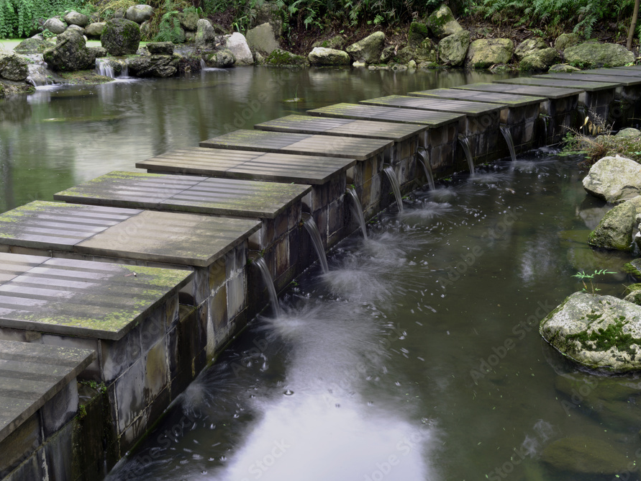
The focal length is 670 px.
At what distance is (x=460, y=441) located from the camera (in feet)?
12.2

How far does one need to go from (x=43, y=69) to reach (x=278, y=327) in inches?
696

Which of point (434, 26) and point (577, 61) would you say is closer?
point (577, 61)

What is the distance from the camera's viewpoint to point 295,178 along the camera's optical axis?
5.85 m

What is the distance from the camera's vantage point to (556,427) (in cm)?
386

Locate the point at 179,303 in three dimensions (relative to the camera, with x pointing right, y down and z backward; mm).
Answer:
(-865, 386, -4093)

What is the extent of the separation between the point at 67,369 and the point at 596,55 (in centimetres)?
1999

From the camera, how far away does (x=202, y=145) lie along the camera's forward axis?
7308mm

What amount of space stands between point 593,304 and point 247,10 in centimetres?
2642

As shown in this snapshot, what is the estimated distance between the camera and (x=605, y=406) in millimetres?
4090

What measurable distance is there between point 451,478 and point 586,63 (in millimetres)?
18861

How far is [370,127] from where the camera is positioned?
8.27 meters

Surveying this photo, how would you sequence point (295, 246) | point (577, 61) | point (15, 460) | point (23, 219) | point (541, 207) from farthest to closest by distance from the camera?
point (577, 61)
point (541, 207)
point (295, 246)
point (23, 219)
point (15, 460)

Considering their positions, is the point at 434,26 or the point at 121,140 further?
the point at 434,26

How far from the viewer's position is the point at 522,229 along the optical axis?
7283 millimetres

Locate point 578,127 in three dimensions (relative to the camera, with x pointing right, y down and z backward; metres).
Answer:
(4.43, -1.94, -11.61)

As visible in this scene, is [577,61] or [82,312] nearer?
[82,312]

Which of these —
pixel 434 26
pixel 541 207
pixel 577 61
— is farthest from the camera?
pixel 434 26

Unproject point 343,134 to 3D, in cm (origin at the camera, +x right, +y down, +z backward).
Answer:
(27, -124, -785)

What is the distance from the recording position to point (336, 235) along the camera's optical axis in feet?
21.7

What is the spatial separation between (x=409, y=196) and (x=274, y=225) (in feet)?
11.7

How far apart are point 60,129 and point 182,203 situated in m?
9.04

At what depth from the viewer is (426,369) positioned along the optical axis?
176 inches
